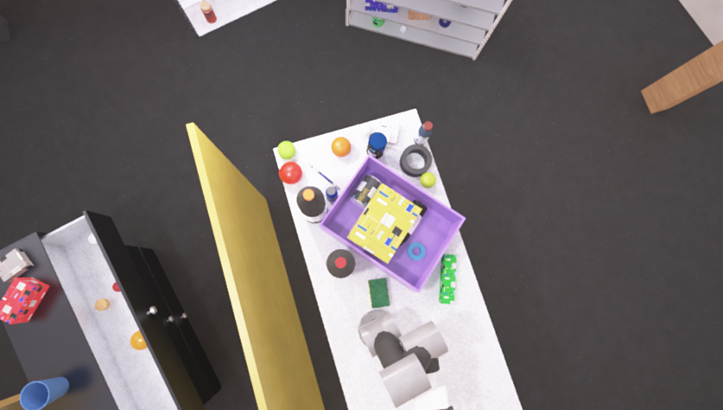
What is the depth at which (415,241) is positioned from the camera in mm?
1456

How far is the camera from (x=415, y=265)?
4.724 feet

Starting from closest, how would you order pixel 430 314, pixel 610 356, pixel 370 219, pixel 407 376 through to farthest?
pixel 407 376 < pixel 370 219 < pixel 430 314 < pixel 610 356

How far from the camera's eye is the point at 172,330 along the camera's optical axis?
186.7cm

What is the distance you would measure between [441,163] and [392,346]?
4.656 ft

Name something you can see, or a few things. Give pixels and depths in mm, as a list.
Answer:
- box (383,223): 1332 mm
- bottle (423,133): 1415 mm
- can (377,144): 1389 mm

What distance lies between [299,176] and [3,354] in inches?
76.04

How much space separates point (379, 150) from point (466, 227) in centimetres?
108.4

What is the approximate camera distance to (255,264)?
4.615 feet

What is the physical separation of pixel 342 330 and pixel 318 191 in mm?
515

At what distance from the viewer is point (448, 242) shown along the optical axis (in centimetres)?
134.3

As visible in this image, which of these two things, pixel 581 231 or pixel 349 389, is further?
pixel 581 231

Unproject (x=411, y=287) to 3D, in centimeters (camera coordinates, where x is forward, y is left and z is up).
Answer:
(131.0, -16.5, -27.1)

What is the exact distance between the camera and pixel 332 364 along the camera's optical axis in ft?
6.925

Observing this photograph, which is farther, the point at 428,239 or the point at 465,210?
the point at 465,210

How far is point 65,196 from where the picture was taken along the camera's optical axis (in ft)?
7.191

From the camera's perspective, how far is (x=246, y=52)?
2401 mm

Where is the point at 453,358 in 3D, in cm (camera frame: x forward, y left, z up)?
(139.3, -32.0, -53.6)
